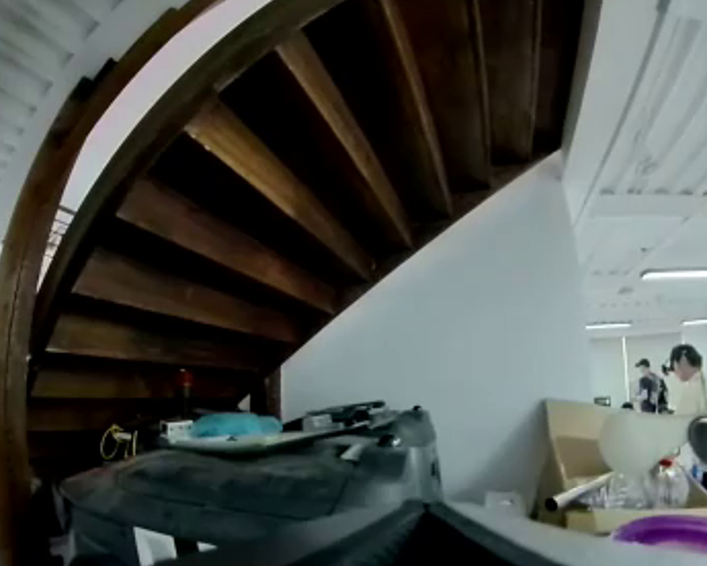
Between the point at 279,374 and the point at 335,83, the more distant from the lens is the point at 279,374.
The point at 337,284 sits deeper in the scene than the point at 271,175, by 0.74 metres.
The point at 265,275 has a depth from the camera of 1.25 metres.
